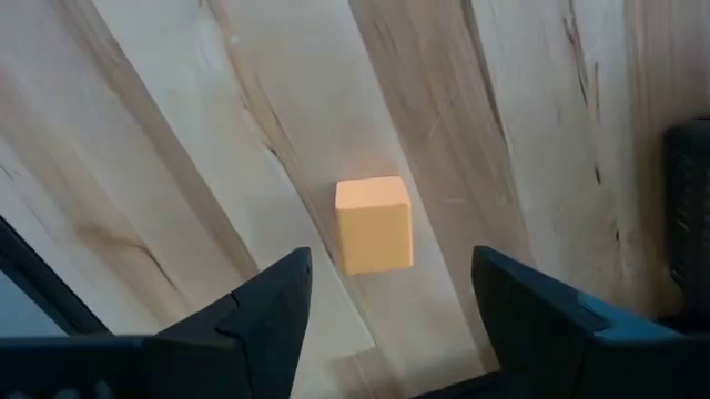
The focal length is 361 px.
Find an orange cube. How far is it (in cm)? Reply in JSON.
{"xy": [373, 224], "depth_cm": 14.0}
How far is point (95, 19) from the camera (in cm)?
13.7
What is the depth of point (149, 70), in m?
0.145
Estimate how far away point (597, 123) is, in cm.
16.1
